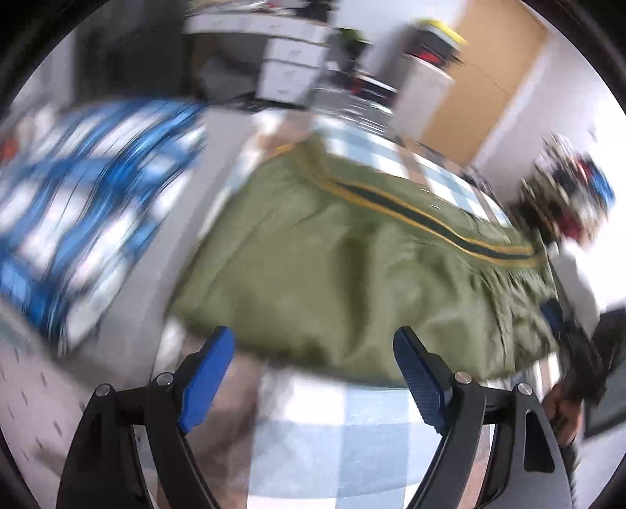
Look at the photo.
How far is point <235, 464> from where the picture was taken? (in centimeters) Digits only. 8.6
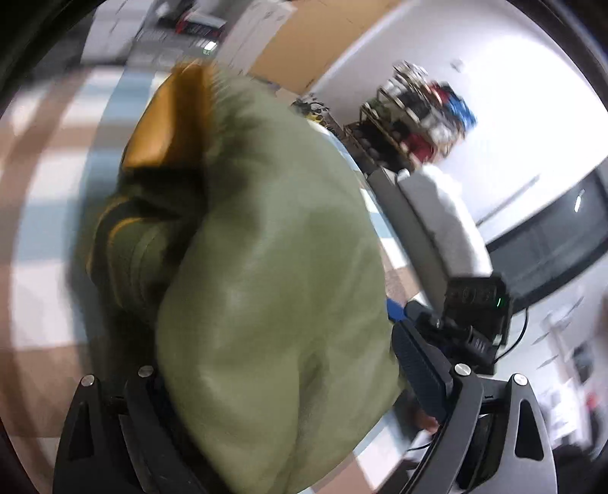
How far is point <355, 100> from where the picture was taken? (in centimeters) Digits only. 165.8
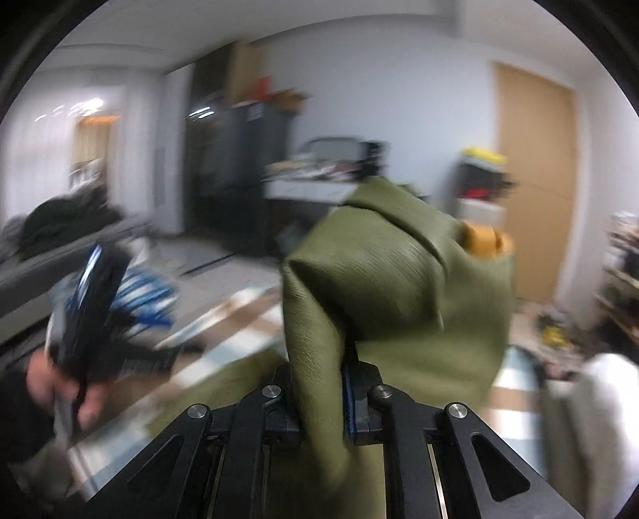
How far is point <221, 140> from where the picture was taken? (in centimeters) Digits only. 205.6
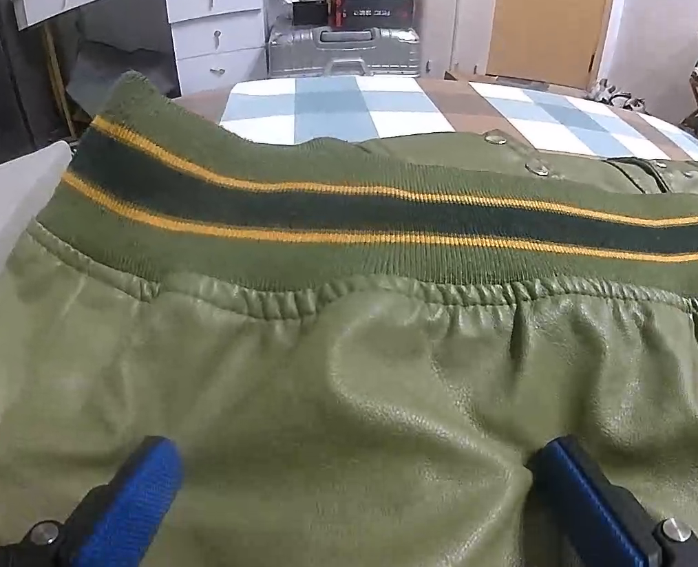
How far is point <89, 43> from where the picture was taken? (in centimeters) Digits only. 126.7
